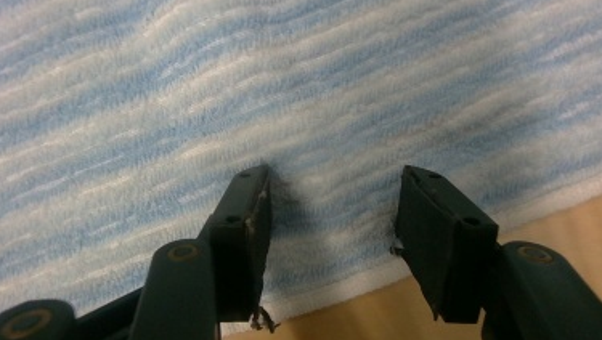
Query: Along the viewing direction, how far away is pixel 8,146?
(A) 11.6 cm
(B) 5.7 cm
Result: A
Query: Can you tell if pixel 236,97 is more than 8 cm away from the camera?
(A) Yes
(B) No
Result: A
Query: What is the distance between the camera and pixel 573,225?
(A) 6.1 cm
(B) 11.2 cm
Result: B
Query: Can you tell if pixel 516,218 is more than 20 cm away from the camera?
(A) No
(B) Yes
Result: A
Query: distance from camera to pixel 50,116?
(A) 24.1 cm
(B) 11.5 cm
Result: B
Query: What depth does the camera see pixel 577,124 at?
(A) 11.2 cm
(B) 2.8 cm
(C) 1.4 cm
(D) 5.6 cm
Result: A
